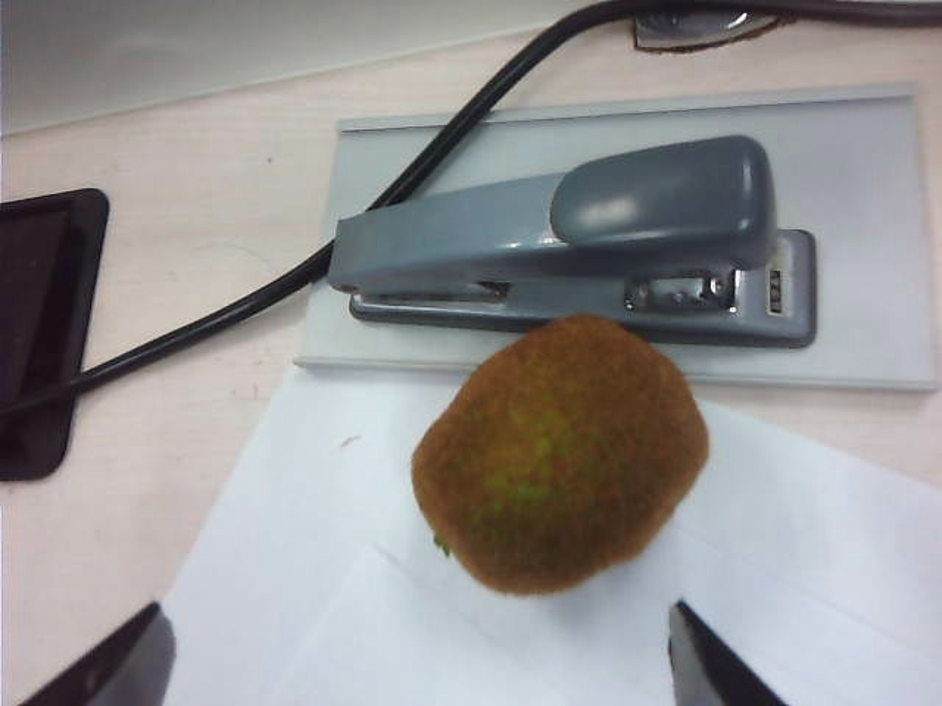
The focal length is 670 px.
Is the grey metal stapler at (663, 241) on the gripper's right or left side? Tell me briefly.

right

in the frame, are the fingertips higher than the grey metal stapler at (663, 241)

No.

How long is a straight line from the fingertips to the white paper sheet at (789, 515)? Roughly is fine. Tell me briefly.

Something like 12 centimeters.

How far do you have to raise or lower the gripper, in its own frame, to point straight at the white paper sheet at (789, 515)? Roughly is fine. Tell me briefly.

You'd move 4 centimeters down.

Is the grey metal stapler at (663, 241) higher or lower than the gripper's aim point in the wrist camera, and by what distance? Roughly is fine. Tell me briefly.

Shift 3 centimeters up to line up.

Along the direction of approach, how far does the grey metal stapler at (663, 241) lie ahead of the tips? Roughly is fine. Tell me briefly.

7 centimeters forward.

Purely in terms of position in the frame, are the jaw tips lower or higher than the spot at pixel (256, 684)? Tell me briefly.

In the frame, the jaw tips appear higher than the spot at pixel (256, 684).

